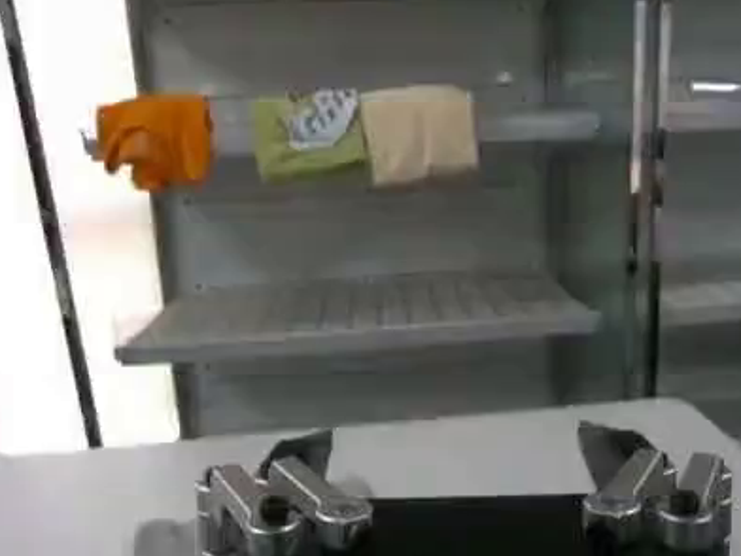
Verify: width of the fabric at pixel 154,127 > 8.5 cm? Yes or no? Yes
